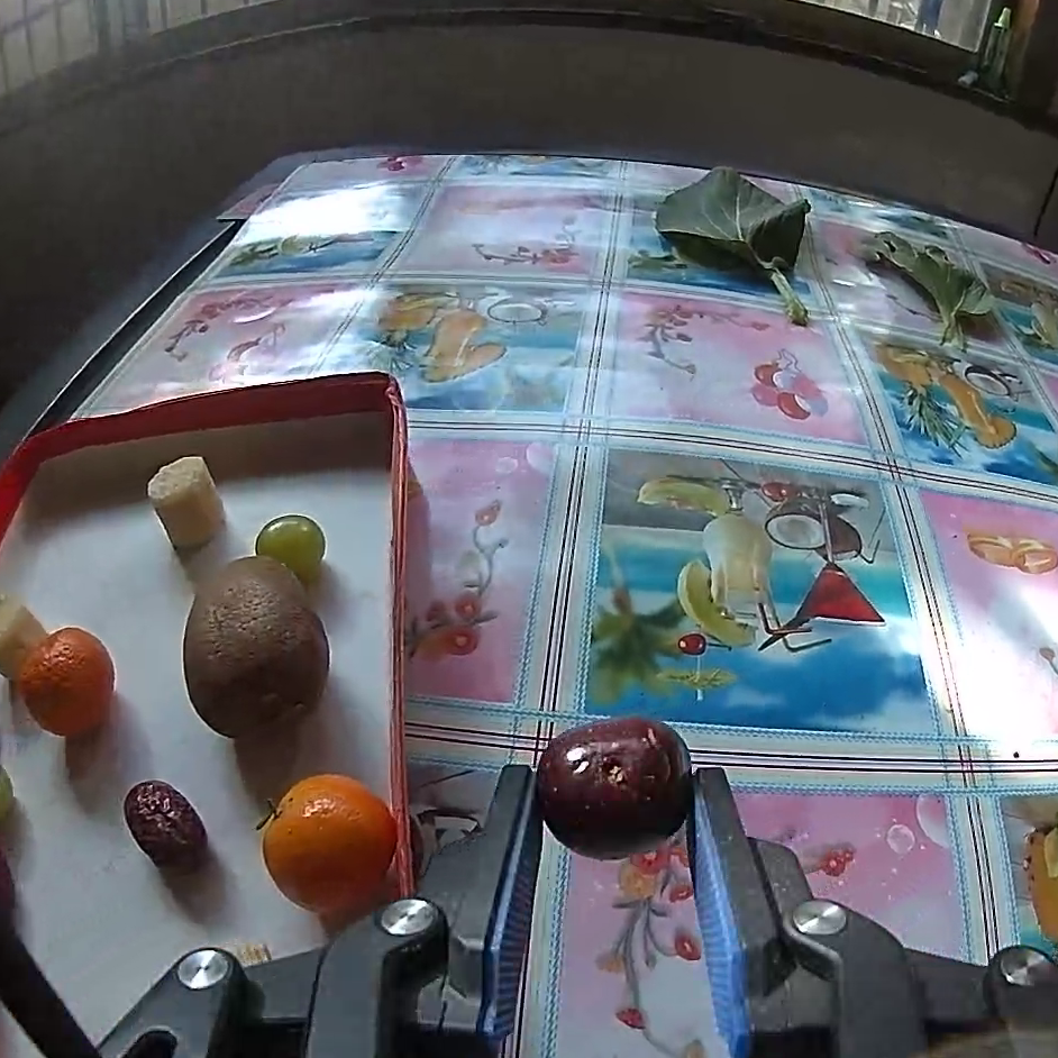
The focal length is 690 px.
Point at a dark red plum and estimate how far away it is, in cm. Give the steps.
Position in the image: (613, 787)
Edge pixels: (537, 794), (692, 783)
Size in the image = sqrt((692 - 537)**2 + (794 - 783)**2) = 155 px
Physical size ~ 2.6 cm
Distance = focal length * physical size / size in the image = 690 * 2.6 / 155 = 11.6 cm
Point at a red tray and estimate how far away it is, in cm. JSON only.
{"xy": [398, 568], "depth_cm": 21.8}
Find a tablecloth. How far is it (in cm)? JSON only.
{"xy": [847, 546], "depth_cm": 27.0}
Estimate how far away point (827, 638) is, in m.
0.243
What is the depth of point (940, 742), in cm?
22.0
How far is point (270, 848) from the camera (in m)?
0.150
